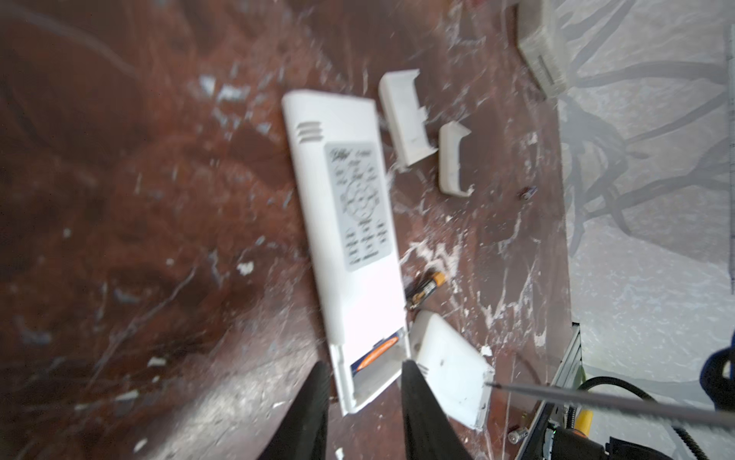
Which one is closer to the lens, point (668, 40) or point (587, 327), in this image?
point (668, 40)
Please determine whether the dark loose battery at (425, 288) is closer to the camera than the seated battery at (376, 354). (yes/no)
no
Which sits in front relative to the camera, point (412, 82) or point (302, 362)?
point (302, 362)
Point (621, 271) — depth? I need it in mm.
521 millimeters
